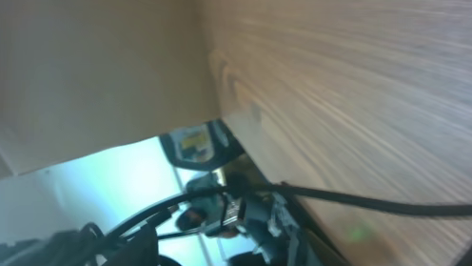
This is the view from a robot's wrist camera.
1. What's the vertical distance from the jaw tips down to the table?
15.2 centimeters
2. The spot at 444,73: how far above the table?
0.0 centimeters
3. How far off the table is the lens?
15.8 centimeters
